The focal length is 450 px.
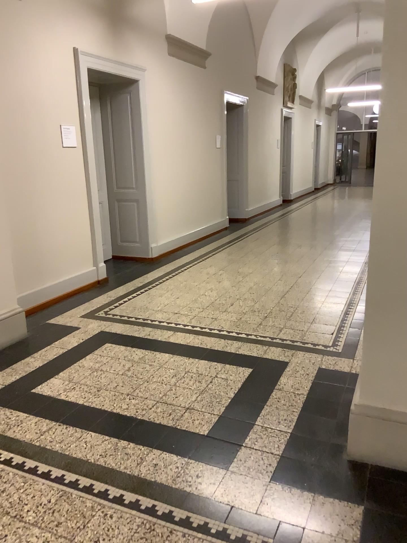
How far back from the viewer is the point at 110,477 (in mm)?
2051

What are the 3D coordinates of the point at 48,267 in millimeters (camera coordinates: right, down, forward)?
(-1532, 17, 4492)

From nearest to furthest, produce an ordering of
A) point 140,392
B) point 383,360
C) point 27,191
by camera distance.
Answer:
point 383,360 < point 140,392 < point 27,191

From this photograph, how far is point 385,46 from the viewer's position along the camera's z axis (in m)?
1.82

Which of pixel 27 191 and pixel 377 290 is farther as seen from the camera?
pixel 27 191

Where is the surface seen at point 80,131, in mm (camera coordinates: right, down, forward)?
(-1293, -1419, 4781)

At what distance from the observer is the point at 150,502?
6.22 ft

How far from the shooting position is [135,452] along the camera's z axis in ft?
7.30

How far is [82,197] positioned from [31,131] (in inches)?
37.8

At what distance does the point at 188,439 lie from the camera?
7.61 ft

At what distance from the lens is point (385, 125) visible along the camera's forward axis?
69.0 inches

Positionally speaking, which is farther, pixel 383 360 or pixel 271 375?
pixel 271 375

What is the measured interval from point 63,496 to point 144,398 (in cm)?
84

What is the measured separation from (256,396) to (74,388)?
114cm

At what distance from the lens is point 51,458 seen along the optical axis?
2184 millimetres

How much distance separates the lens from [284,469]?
6.84 feet

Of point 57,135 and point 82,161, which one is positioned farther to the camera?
point 82,161

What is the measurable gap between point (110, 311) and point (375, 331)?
2788mm

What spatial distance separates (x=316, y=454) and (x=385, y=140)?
1.47 metres

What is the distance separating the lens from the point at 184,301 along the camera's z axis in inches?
177

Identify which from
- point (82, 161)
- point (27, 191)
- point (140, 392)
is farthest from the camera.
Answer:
point (82, 161)

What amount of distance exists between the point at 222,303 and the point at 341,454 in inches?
92.1

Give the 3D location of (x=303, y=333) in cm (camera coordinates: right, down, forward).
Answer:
(81, 54, 362)
